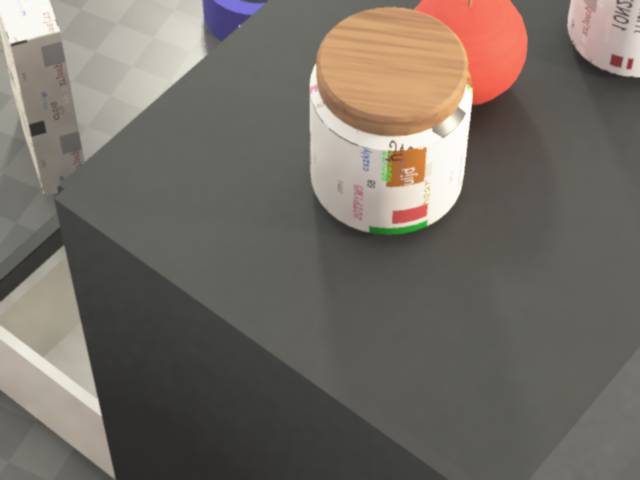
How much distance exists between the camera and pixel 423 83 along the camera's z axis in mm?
842

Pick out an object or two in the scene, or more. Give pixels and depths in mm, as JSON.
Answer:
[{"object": "box", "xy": [41, 89], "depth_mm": 1301}]

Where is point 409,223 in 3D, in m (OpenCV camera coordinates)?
(0.047, -0.009, 0.896)

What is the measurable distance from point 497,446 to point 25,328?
1.714 ft

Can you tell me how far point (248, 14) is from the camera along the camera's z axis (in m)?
1.459

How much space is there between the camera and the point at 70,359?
1303 mm

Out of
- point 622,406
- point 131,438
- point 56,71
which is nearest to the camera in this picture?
point 622,406

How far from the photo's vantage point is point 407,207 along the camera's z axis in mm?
884

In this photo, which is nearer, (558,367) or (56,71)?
(558,367)

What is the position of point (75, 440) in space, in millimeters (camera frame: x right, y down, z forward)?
(-180, 148, 1248)

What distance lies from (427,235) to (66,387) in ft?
1.234

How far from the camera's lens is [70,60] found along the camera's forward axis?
149.2cm

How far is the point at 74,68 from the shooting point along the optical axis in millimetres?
1487

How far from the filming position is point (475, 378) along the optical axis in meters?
0.858

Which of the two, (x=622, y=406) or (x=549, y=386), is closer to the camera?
(x=549, y=386)

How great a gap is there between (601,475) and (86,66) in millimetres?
689

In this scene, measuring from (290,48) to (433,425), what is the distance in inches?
10.24

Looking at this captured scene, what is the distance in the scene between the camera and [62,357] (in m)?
1.304
